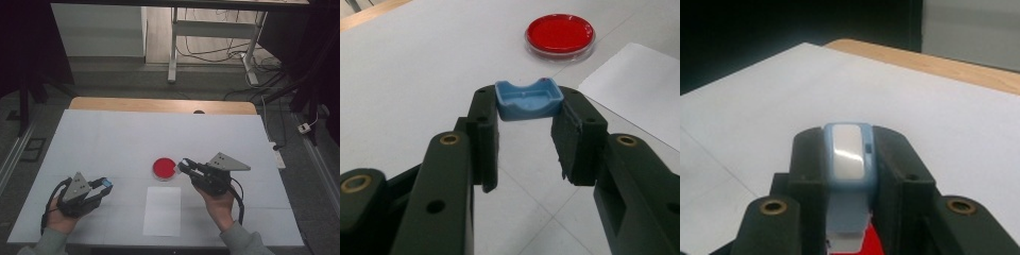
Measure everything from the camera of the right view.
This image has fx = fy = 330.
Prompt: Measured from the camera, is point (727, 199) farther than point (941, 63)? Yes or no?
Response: No

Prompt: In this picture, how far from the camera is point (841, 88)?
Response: Approx. 460 millimetres

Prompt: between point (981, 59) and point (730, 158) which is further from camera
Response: Point (981, 59)

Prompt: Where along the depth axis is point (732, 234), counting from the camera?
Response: Approx. 261 millimetres

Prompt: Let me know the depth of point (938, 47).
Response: Approx. 1775 millimetres

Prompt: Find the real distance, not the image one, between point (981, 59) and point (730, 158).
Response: Approx. 1587 millimetres

